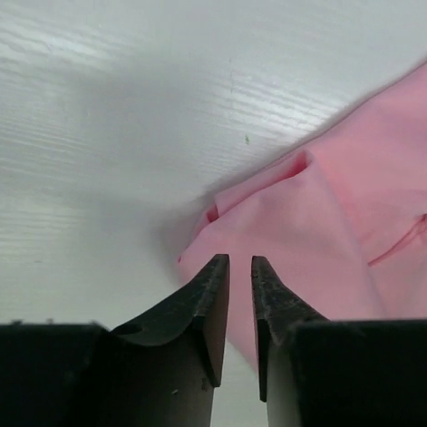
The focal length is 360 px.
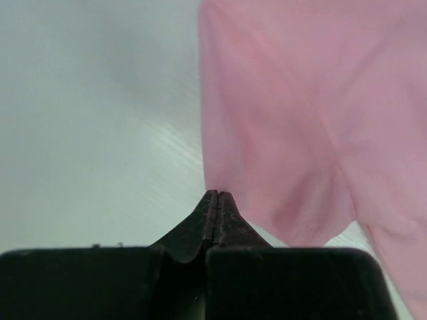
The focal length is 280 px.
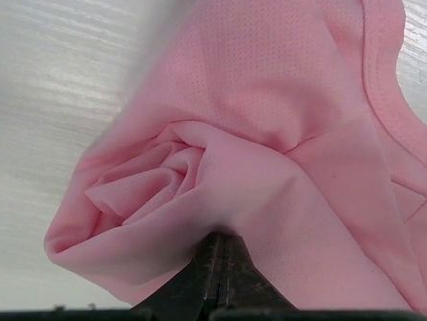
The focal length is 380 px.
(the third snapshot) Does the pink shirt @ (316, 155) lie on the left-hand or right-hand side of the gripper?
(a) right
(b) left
a
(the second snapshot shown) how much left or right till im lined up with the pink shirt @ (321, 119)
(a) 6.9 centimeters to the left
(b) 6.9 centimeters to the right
b
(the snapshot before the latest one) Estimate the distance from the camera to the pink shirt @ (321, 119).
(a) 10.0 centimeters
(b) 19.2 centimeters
b
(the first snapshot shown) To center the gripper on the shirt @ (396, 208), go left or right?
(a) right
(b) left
a
